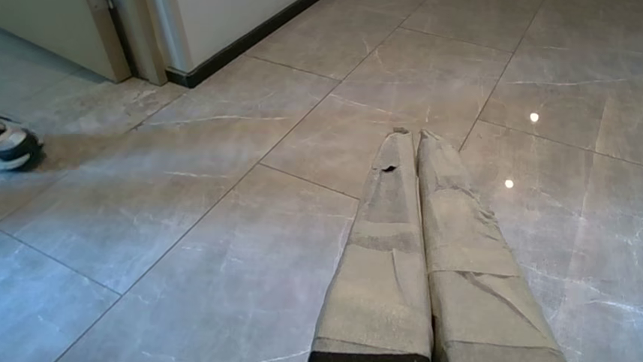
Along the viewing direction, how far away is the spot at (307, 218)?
103.3 cm
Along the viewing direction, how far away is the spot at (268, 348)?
82.3 cm
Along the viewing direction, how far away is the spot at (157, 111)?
135.7 cm
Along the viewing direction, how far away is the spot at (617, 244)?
93.4 cm
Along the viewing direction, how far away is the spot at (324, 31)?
168.7 cm
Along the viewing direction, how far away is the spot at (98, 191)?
113.2 cm
